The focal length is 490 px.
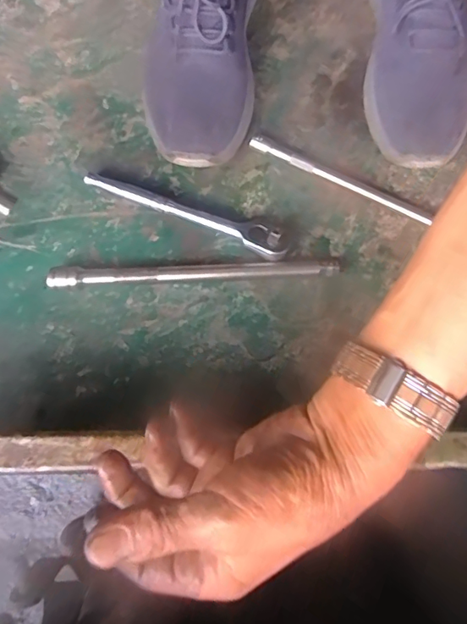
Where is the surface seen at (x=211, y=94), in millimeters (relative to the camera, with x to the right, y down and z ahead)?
(-19, -187, 411)

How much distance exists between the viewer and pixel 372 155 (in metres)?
0.454

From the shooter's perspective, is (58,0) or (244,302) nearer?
(244,302)

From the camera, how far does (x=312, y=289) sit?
0.441m

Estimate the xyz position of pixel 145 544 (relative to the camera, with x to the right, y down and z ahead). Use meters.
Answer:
(-0.035, 0.094, 0.216)

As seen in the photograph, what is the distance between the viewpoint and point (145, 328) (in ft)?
1.448

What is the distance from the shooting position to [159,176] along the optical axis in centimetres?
45.8

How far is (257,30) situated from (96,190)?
22.7cm

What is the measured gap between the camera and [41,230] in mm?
456

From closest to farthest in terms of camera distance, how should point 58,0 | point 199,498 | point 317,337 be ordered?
point 199,498 < point 317,337 < point 58,0

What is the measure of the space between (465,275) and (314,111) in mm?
323

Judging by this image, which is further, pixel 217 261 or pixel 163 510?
pixel 217 261

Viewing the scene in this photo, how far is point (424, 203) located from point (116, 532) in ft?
1.235

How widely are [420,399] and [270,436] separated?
7.8 cm

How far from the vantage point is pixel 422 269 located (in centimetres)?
21.9

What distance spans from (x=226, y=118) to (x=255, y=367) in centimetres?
21.9

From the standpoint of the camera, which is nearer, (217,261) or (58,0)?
(217,261)

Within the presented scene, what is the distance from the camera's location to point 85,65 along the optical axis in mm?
479

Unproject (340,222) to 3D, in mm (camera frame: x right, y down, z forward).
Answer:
(100, -84, 451)

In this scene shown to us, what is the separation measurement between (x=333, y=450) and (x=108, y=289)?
0.286 metres

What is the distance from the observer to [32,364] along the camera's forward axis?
1.461 ft

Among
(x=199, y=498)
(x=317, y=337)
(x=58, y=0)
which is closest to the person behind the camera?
(x=199, y=498)

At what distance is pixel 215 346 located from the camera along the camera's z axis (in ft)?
1.442
